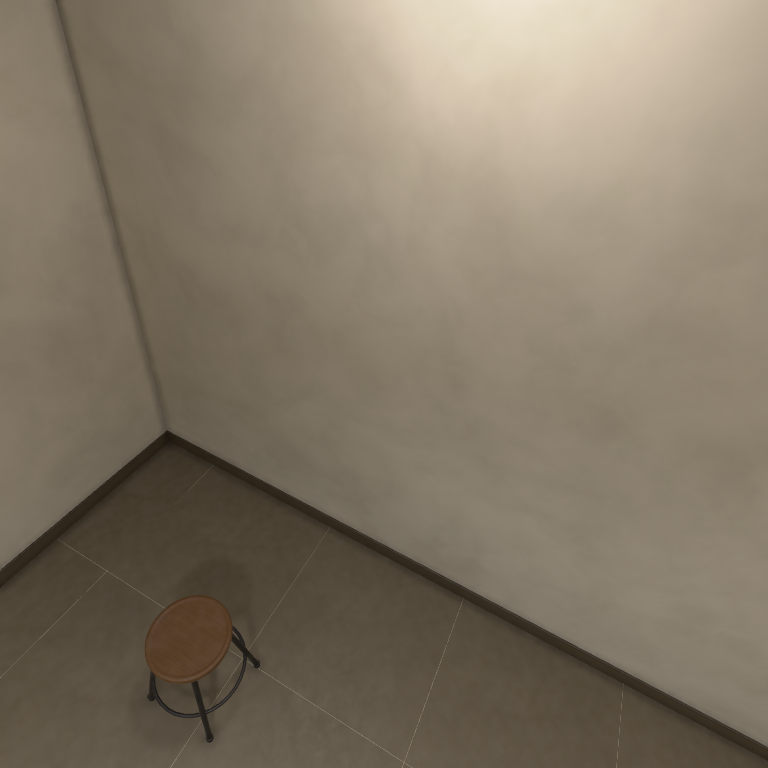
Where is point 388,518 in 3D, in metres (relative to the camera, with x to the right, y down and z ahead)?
(0.020, 0.588, 2.077)

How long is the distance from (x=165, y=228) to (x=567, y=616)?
6.948 feet

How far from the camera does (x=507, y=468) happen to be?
5.200 ft

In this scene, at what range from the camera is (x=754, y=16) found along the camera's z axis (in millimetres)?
765

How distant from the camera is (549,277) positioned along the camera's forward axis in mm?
1154

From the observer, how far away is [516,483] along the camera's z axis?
160.7 centimetres

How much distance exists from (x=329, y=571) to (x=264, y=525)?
1.282ft

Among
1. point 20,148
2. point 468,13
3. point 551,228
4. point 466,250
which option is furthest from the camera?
point 20,148

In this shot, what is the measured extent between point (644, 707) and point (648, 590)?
0.706 m

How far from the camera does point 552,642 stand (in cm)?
204.7

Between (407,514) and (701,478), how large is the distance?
3.546 feet

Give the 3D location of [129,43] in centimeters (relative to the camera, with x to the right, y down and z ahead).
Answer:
(-69.5, -93.0, 129.7)

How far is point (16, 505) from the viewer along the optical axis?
6.108 ft

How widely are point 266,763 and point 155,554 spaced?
37.52 inches

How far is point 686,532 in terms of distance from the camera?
141.0 cm

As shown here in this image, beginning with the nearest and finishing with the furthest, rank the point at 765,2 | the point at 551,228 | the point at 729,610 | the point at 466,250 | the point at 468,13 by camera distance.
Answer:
the point at 765,2
the point at 468,13
the point at 551,228
the point at 466,250
the point at 729,610

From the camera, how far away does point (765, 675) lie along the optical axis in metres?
1.606

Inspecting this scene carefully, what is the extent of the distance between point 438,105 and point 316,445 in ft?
4.447

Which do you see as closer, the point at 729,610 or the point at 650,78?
the point at 650,78

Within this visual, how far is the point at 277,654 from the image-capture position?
1894 millimetres

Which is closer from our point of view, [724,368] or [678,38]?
[678,38]

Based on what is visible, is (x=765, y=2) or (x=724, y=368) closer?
(x=765, y=2)

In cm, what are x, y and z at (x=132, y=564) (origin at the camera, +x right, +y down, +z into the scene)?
(-109.9, 78.9, 207.5)
